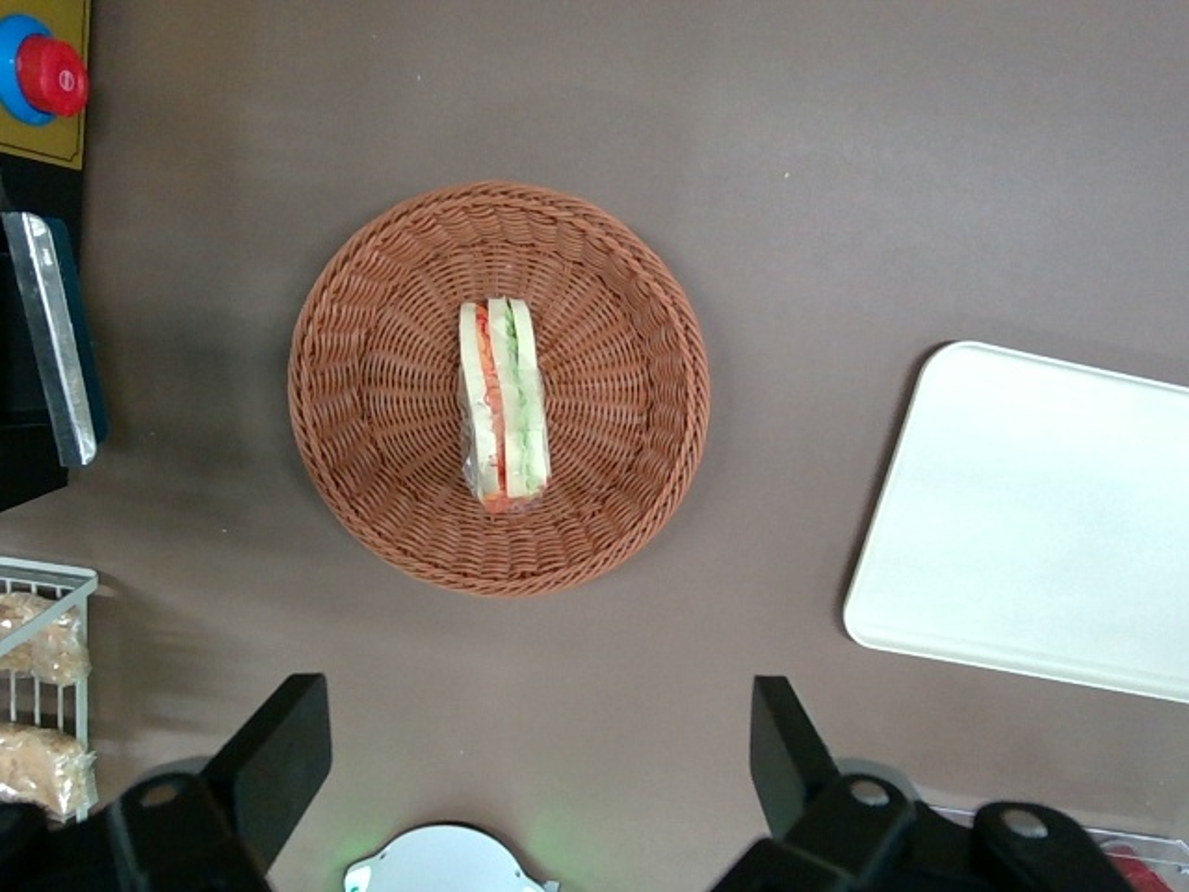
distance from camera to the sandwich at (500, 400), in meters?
It's roughly 0.465 meters from the lens.

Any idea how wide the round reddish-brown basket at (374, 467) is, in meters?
0.293 meters wide.

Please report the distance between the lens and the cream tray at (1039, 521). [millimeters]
I'd estimate 590 millimeters.

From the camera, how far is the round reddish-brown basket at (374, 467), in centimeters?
55.3 centimeters, roughly.

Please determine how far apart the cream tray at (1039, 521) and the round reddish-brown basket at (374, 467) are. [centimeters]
Approximately 53.9 centimeters.

